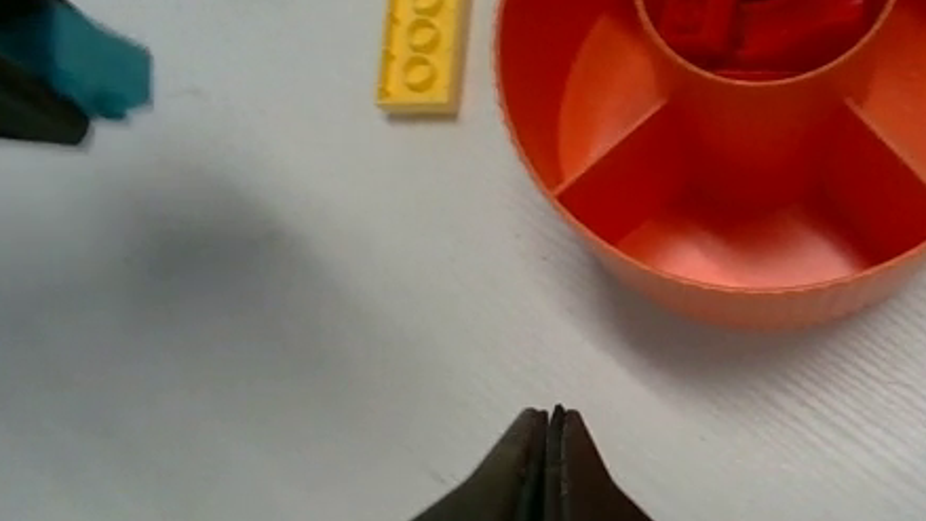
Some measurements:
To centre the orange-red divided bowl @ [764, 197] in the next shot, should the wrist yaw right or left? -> right
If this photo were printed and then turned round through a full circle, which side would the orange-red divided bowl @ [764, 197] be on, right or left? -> right
